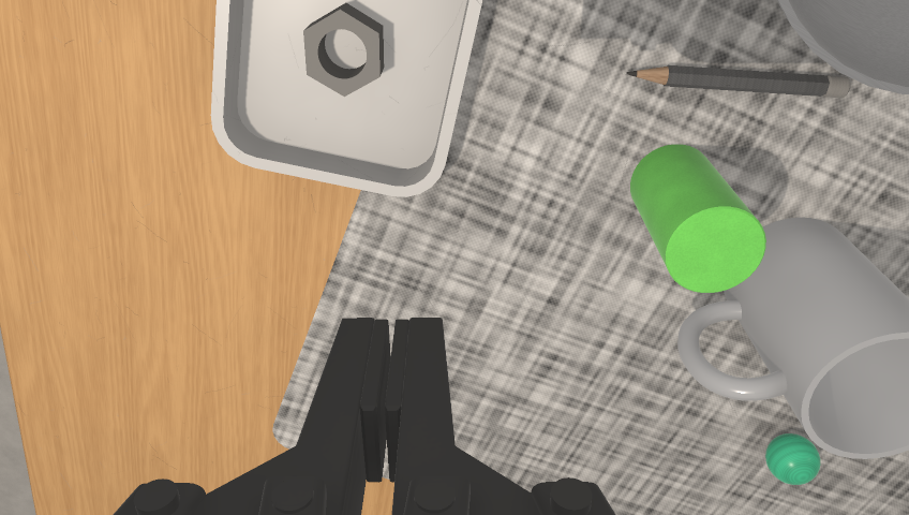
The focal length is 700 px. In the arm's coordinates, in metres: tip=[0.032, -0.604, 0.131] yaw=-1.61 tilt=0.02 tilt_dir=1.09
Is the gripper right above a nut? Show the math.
Nut: at (325, 64)
Where the gripper would land: (439, 46)
Offset right in the picture ≈ -0.050 m
Offset up in the picture ≈ -0.005 m
Picture right, in the arm's axes = (cos(yaw), sin(yaw)) = (cos(-1.61), sin(-1.61)) = (-0.039, -0.999)
Picture up, in the arm's axes = (-sin(yaw), cos(yaw)) = (0.999, -0.039)
Move = offset right × picture right + offset up × picture up = -0.050 × (-0.039, -0.999) + (-0.005) × (0.999, -0.039) = (-0.003, 0.050) m
Goal = tip + move = (0.032, -0.604) + (-0.003, 0.050) = (0.029, -0.554) m
Distance to move = √((-0.003)² + 0.050²) = 0.050 m
Lined up (within 0.02 m)? 0.050 ≥ 0.02, so no
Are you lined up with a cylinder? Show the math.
Cylinder: at (696, 220)
Where the gripper would land: (439, 46)
Offset right in the picture ≈ 0.104 m
Offset up in the picture ≈ -0.052 m
Picture right, in the arm's axes = (cos(yaw), sin(yaw)) = (cos(-1.61), sin(-1.61)) = (-0.039, -0.999)
Picture up, in the arm's axes = (-sin(yaw), cos(yaw)) = (0.999, -0.039)
Move = offset right × picture right + offset up × picture up = 0.104 × (-0.039, -0.999) + (-0.052) × (0.999, -0.039) = (-0.056, -0.102) m
Goal = tip + move = (0.032, -0.604) + (-0.056, -0.102) = (-0.024, -0.706) m
Distance to move = √((-0.056)² + (-0.102)²) = 0.116 m
Lined up (within 0.02 m)? 0.116 ≥ 0.02, so no
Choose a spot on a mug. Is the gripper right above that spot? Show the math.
Mug: at (813, 330)
Where the gripper would land: (439, 46)
Offset right in the picture ≈ 0.157 m
Offset up in the picture ≈ -0.099 m
Picture right, in the arm's axes = (cos(yaw), sin(yaw)) = (cos(-1.61), sin(-1.61)) = (-0.039, -0.999)
Picture up, in the arm's axes = (-sin(yaw), cos(yaw)) = (0.999, -0.039)
Move = offset right × picture right + offset up × picture up = 0.157 × (-0.039, -0.999) + (-0.099) × (0.999, -0.039) = (-0.105, -0.153) m
Goal = tip + move = (0.032, -0.604) + (-0.105, -0.153) = (-0.073, -0.757) m
Distance to move = √((-0.105)² + (-0.153)²) = 0.186 m
Lined up (within 0.02 m)? 0.186 ≥ 0.02, so no
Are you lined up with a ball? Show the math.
Ball: at (792, 459)
Where the gripper would land: (439, 46)
Offset right in the picture ≈ 0.202 m
Offset up in the picture ≈ -0.229 m
Picture right, in the arm's axes = (cos(yaw), sin(yaw)) = (cos(-1.61), sin(-1.61)) = (-0.039, -0.999)
Picture up, in the arm's axes = (-sin(yaw), cos(yaw)) = (0.999, -0.039)
Move = offset right × picture right + offset up × picture up = 0.202 × (-0.039, -0.999) + (-0.229) × (0.999, -0.039) = (-0.237, -0.193) m
Goal = tip + move = (0.032, -0.604) + (-0.237, -0.193) = (-0.205, -0.797) m
Distance to move = √((-0.237)² + (-0.193)²) = 0.306 m
Lined up (within 0.02 m)? 0.306 ≥ 0.02, so no
